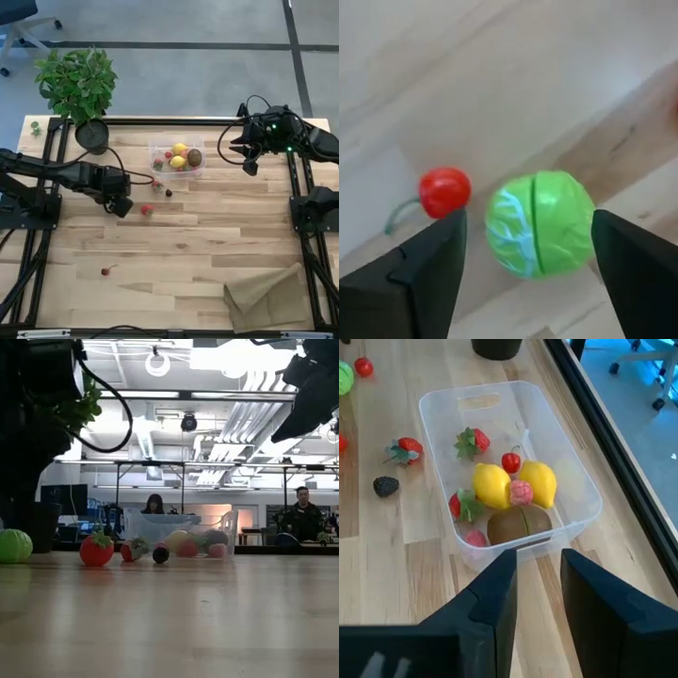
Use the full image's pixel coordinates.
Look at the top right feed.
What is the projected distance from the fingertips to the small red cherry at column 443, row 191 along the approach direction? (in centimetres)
3.7
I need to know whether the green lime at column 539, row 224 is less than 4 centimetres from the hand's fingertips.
Yes.
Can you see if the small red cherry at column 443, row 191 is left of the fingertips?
Yes.
